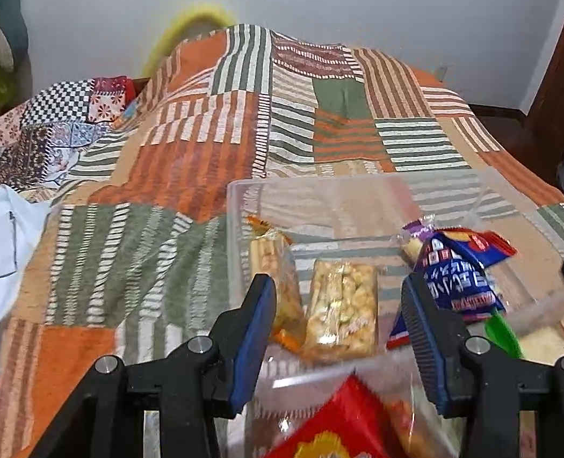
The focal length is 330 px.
- Of the bed at x=126, y=253 and the spot at x=385, y=161, is the latter farther from the camera? Yes or no?
- Yes
- Estimate the distance that separates the bed at x=126, y=253 and the spot at x=268, y=403.
- 0.17 m
- Identify whichever of the spot at x=468, y=116 and the spot at x=533, y=270 lies farther from the camera.
- The spot at x=468, y=116
- Report the point-to-point distance between the spot at x=435, y=113 and the spot at x=468, y=116.
- 0.07 m
- Which one is more distant from the lens: the spot at x=435, y=113 or the spot at x=386, y=285?
- The spot at x=435, y=113
- I need to know if the spot at x=472, y=35 is closer than 0.62 m to the camera. Yes or no?
- No
- how far the spot at x=533, y=270 from the spot at x=386, y=285
- 0.16 m
- How far does the spot at x=268, y=403 lie from the point of view of this shot?
- 0.18 m
